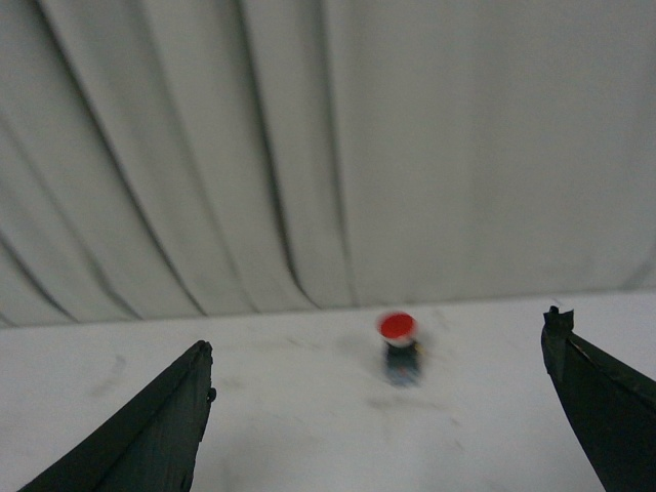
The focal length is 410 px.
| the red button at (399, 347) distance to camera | 41.8 cm |
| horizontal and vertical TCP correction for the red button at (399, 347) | 6.3 cm right, then 22.5 cm down |
